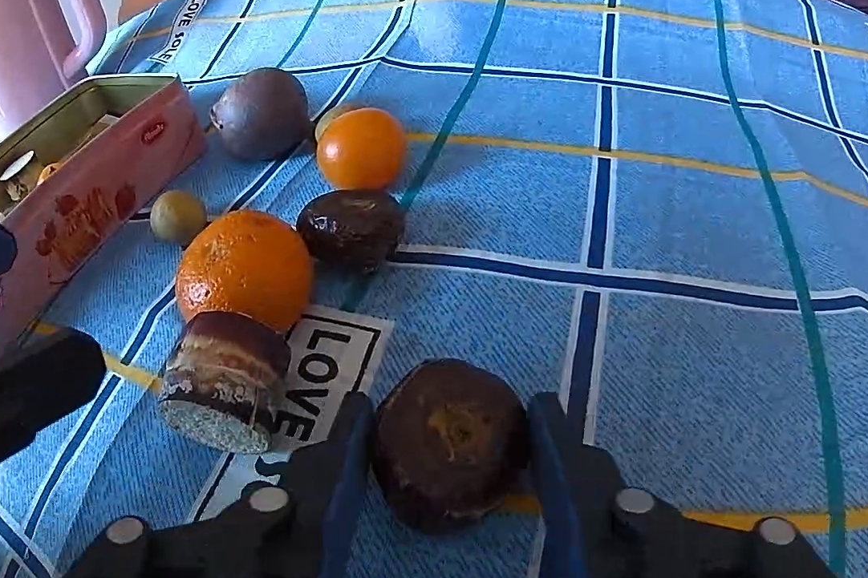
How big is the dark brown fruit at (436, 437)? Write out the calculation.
True span ≈ 3.5 cm
Edges: (386, 396), (506, 495)
Span in the image = sqrt((506 - 386)^2 + (495 - 396)^2) = 156 px
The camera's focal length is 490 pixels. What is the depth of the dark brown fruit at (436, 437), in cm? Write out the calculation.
Depth = focal length * true span / span in the image = 490 * 3.5 / 156 = 11.0 cm
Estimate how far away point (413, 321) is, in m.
0.157
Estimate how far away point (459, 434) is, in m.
0.104
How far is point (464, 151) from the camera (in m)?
0.222
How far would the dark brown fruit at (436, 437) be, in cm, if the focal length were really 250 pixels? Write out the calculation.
Depth = focal length * true span / span in the image = 250 * 3.5 / 156 = 5.6 cm
